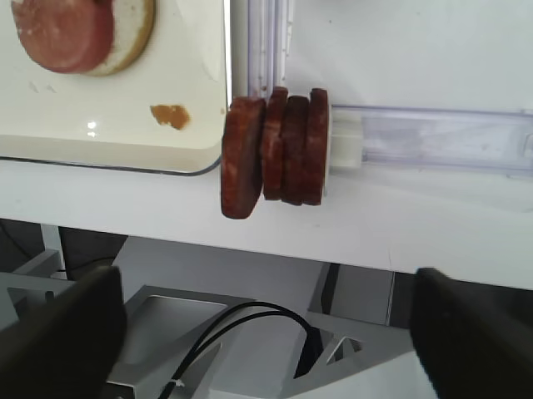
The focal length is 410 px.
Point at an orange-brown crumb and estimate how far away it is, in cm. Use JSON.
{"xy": [171, 115], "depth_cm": 26.0}
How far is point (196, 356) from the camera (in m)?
0.38
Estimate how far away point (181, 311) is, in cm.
51.1
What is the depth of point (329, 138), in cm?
19.4
